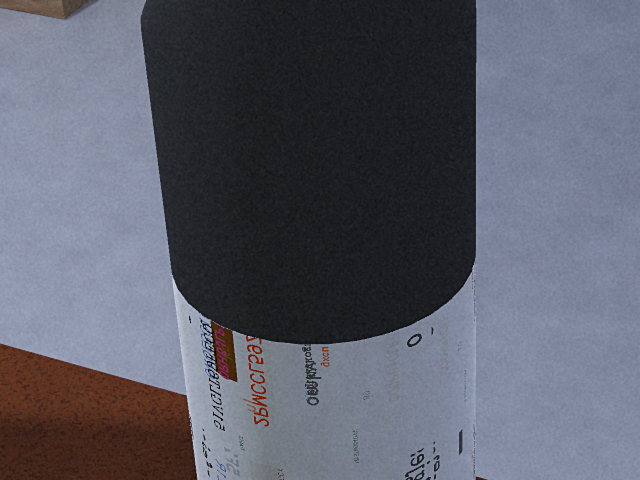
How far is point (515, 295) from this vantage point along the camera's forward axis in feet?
5.792

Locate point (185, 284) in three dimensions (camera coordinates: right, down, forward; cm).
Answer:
(-3.7, 1.2, 45.4)

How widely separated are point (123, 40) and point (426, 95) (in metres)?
1.931

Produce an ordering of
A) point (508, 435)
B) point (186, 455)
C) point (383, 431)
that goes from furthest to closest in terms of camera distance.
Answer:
point (508, 435) → point (186, 455) → point (383, 431)

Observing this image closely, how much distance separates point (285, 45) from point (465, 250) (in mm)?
91

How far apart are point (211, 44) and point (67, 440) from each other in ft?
0.941

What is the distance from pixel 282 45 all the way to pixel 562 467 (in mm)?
1199

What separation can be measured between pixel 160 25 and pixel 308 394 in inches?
4.28

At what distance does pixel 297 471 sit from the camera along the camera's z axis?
1.530 ft

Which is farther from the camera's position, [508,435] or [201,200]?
[508,435]

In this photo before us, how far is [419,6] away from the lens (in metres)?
0.403

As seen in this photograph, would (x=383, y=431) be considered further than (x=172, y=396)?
No

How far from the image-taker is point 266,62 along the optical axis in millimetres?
396

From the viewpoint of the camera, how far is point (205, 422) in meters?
0.480

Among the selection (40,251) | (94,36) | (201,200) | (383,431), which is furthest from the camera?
(94,36)

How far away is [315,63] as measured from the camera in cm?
39.4

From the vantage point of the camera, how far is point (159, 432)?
25.54 inches

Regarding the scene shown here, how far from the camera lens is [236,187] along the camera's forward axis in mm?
416

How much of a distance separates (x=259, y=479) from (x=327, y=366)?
0.050 metres

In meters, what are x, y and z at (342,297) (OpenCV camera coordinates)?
(0.006, 0.015, 0.431)

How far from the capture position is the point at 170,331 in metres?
1.744

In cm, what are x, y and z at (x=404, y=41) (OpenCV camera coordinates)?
(2.1, -4.8, 40.0)
